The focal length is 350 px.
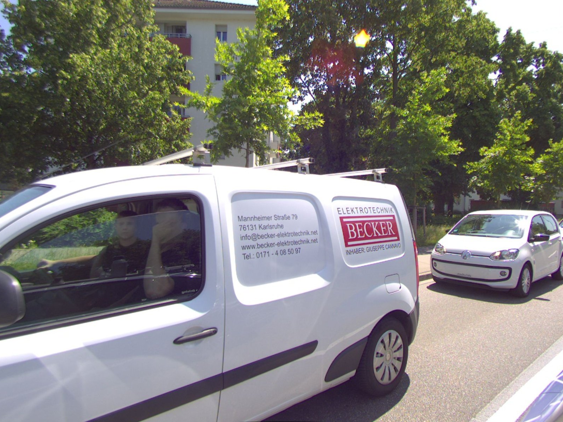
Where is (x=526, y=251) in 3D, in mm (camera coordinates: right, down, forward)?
(4197, 666, 5951)

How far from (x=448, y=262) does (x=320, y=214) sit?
5006 millimetres

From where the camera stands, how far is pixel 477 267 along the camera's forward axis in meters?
6.12

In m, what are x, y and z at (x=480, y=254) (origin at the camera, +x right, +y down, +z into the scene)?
(3.55, 0.74, 6.21)

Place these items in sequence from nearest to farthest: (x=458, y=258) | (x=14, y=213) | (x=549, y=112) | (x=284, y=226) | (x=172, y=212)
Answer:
(x=14, y=213), (x=172, y=212), (x=284, y=226), (x=458, y=258), (x=549, y=112)

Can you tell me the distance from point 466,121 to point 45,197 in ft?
87.3

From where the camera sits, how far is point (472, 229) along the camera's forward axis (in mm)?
8090

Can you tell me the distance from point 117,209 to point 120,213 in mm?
116

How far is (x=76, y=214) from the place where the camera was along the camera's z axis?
155 centimetres

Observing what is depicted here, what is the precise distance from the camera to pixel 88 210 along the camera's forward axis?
5.21 ft

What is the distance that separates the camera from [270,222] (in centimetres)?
220

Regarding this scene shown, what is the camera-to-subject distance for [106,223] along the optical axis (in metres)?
1.64

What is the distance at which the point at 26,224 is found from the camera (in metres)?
1.47

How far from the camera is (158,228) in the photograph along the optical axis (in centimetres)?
180

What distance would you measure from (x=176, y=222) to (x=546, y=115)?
39026mm

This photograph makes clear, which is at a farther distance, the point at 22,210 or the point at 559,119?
the point at 559,119

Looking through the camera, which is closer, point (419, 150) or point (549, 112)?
point (419, 150)

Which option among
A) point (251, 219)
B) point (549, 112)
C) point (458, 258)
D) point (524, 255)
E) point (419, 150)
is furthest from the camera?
point (549, 112)

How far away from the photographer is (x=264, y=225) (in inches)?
86.1

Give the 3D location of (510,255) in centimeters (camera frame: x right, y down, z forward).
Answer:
(399, 74, 607)

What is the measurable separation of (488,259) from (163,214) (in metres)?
5.86

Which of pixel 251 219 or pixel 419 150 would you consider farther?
pixel 419 150

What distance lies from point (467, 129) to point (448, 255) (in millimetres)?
20255
